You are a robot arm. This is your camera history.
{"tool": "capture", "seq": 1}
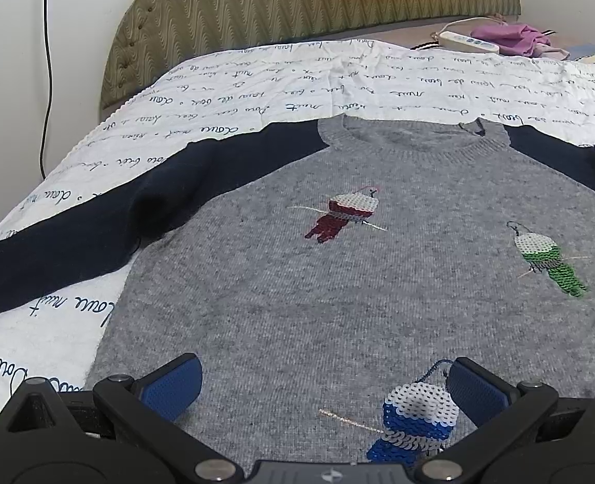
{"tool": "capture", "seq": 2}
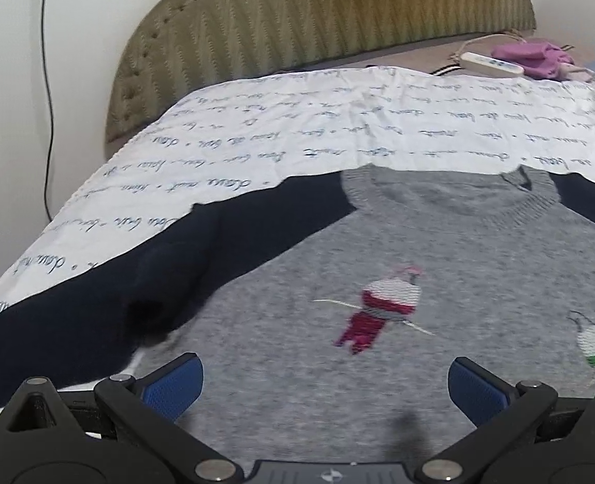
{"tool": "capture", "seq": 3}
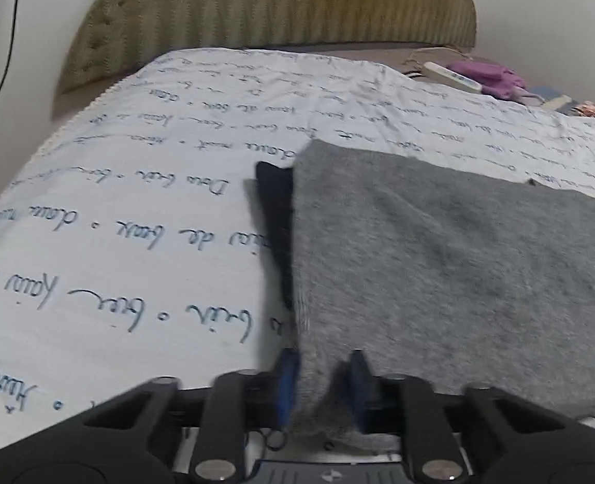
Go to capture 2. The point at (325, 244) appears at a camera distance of 29.2 cm.
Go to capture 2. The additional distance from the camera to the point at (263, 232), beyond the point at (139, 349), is 7.9 cm.
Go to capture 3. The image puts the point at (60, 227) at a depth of 24.0 cm.
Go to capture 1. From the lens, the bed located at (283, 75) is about 60.5 cm away.
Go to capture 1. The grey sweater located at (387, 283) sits 22.7 cm from the camera.
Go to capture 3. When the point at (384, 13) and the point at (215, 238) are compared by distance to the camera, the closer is the point at (215, 238).
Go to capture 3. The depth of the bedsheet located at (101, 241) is 23.7 cm.
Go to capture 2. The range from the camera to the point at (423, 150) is 40.7 cm.
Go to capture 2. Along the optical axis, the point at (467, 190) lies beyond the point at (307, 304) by 8.0 cm.
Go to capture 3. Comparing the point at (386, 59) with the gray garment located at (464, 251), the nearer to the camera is the gray garment located at (464, 251).
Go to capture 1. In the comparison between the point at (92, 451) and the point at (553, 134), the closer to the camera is the point at (92, 451).
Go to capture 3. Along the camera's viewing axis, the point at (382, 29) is 129.0 cm out.
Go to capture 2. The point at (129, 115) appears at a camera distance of 81.8 cm.
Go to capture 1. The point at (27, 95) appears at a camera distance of 70.9 cm.
